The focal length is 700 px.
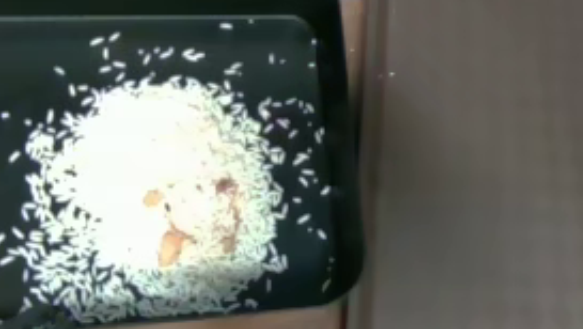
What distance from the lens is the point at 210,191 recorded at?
0.366 metres

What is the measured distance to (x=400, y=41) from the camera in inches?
16.13

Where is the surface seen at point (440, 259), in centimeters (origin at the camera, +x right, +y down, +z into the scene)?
(8.0, 5.0, 36.6)

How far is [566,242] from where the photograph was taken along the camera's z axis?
0.371m

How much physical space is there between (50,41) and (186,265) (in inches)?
5.78

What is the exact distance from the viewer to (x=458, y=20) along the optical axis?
0.418 meters

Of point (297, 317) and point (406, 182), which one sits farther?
point (406, 182)

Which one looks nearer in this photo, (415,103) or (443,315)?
(443,315)

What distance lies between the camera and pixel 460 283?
1.187 feet

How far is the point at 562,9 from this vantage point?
1.393ft

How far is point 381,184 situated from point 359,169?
14mm

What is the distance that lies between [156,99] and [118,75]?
0.025 metres

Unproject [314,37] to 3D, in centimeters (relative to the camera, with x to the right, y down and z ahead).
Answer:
(1.5, -7.5, 40.8)

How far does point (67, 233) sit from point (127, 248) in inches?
1.15

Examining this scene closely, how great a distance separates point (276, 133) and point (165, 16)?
9.6cm

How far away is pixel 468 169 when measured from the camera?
0.384 metres

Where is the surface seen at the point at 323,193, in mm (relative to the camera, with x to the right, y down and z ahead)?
(18, 15, 376)

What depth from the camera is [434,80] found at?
40.2 cm

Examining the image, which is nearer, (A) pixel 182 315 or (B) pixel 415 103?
(A) pixel 182 315

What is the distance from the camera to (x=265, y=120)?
1.272 ft
